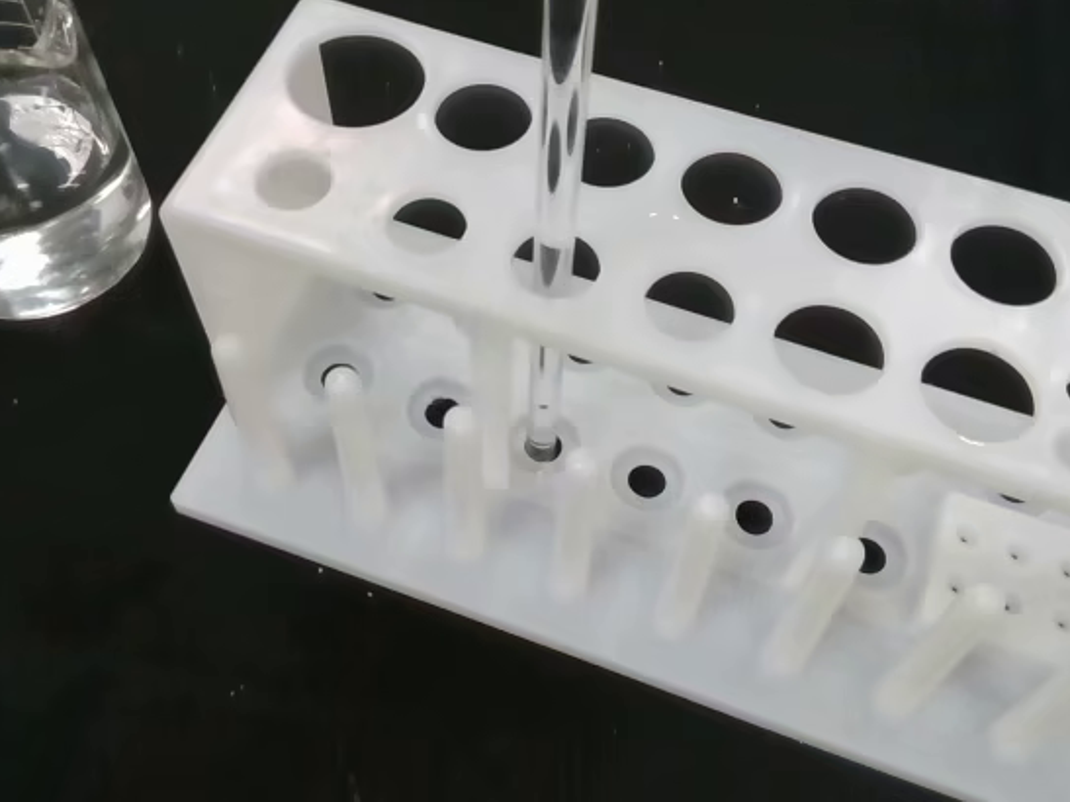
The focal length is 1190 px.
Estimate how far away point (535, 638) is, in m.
0.289
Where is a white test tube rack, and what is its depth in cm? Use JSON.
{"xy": [806, 576], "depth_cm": 24.1}
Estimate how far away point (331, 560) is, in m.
0.297
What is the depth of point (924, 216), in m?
0.250
